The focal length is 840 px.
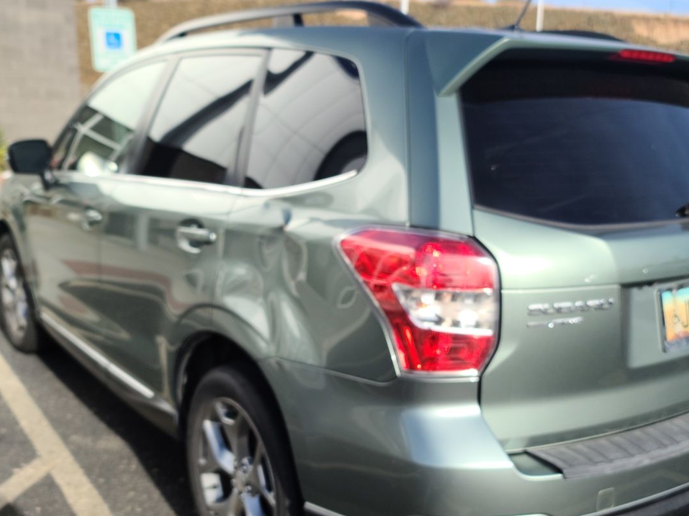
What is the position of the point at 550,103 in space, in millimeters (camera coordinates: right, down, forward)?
(591, -441, 2405)

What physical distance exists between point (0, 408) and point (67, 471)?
38.1 inches

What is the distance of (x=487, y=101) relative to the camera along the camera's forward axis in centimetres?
231

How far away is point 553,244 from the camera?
2.13 metres

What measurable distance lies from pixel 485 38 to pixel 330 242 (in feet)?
2.27

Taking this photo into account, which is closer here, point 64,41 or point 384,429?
point 384,429

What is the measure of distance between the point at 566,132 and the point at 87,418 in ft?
9.91

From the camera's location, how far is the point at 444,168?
217 centimetres

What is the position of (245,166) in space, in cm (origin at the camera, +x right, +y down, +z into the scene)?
(-33, -30, 280)

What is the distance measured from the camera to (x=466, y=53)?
2.27 metres

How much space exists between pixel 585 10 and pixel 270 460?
6846 centimetres

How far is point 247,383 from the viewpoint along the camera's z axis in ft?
8.45

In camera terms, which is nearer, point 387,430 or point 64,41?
point 387,430

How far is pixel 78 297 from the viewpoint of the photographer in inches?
158

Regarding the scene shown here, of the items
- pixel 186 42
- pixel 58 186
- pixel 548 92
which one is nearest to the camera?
pixel 548 92

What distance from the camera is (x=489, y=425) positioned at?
209 centimetres

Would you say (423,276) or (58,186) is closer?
(423,276)

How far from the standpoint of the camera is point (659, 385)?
2.36m

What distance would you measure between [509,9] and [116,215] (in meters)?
67.3

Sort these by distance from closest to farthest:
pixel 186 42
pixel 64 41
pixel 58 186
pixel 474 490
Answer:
pixel 474 490
pixel 186 42
pixel 58 186
pixel 64 41

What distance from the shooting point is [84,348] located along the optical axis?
4.01 metres

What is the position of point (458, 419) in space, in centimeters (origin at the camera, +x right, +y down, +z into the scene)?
(28, 40, 207)

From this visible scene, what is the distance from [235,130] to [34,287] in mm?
2378
